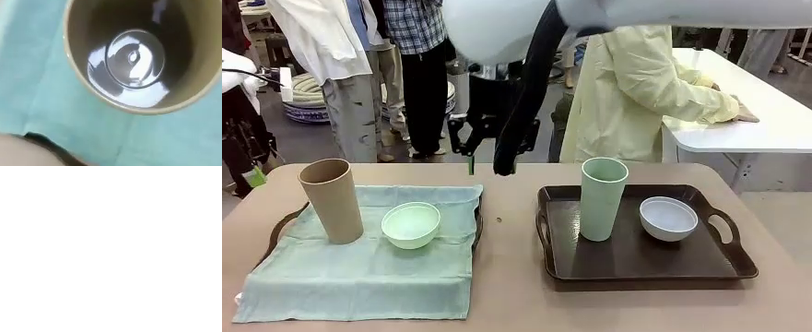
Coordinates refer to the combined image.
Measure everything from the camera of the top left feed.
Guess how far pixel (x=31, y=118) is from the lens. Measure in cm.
29.4 cm
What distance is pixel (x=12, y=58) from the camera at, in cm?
29.0 cm
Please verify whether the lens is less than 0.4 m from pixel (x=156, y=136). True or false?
true
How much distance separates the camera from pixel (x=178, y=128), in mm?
293 mm
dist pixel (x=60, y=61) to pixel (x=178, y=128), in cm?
14.5 cm
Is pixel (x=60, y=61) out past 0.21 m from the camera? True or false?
true
